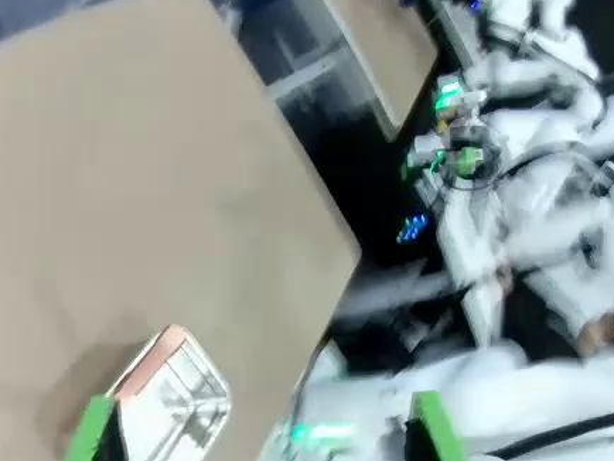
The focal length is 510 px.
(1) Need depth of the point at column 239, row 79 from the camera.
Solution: 0.836m
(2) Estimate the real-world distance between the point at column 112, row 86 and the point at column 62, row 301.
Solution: 0.285m
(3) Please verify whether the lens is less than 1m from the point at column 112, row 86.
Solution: yes
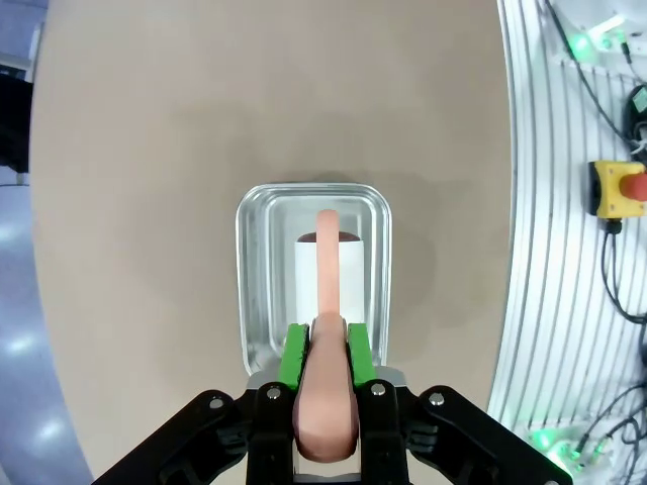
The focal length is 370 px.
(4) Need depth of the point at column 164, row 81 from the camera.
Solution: 0.345m
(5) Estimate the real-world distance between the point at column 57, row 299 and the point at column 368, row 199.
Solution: 0.433m
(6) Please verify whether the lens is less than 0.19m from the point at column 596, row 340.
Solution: no
